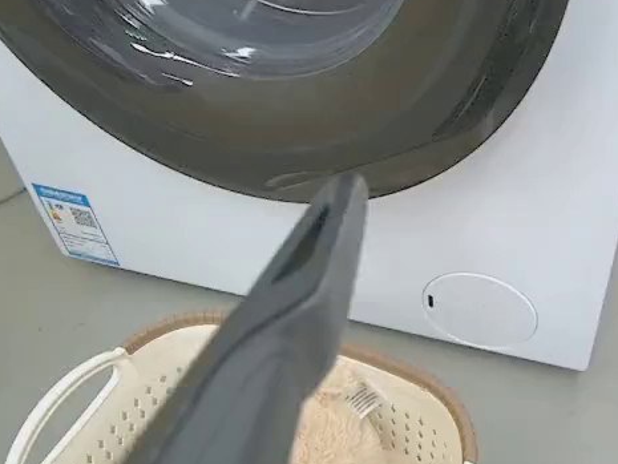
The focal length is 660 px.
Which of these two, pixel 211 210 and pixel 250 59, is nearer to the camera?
pixel 250 59

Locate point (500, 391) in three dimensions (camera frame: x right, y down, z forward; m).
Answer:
(0.190, 0.162, 0.656)

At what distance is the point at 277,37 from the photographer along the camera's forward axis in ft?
1.747

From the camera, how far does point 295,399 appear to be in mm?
84

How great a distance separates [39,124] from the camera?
2.288 ft

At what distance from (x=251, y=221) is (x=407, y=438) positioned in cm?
24.8

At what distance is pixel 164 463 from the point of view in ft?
0.238

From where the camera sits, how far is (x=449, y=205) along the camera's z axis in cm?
53.9

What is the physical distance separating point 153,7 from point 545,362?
0.477 metres

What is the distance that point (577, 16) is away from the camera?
37.8 centimetres

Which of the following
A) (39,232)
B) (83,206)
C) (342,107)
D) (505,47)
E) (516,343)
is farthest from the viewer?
(39,232)

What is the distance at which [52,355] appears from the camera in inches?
31.20

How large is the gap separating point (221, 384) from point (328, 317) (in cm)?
1.8

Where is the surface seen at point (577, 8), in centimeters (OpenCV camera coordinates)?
(16.4, -13.9, 37.4)

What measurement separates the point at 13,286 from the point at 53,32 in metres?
0.411

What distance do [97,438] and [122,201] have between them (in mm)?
251

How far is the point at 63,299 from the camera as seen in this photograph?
0.853 meters

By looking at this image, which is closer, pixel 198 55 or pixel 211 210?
pixel 198 55

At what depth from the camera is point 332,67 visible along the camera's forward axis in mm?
492

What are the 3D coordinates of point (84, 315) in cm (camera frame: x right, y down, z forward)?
(-24.1, 8.9, 82.7)

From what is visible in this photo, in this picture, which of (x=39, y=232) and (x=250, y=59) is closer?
(x=250, y=59)

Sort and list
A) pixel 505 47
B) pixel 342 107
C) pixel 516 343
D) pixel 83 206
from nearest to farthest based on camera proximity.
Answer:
pixel 505 47 < pixel 342 107 < pixel 516 343 < pixel 83 206

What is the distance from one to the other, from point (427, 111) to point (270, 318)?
0.369 meters
